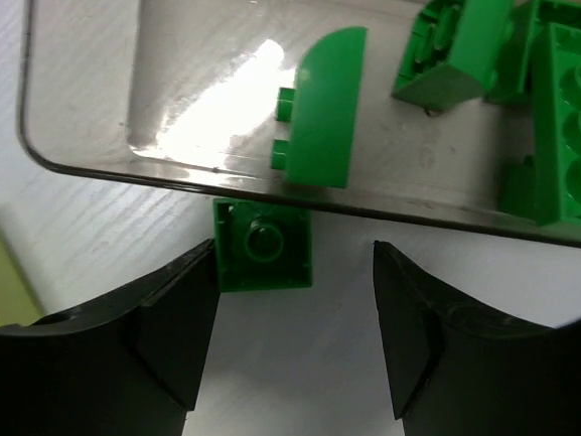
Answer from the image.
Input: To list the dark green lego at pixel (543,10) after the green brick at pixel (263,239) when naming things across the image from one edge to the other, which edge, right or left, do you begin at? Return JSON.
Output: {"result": "left"}
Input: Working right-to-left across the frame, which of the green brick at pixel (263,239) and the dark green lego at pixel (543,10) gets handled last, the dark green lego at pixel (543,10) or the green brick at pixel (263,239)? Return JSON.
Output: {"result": "the green brick"}
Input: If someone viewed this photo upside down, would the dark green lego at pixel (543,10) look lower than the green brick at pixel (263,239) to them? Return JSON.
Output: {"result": "yes"}
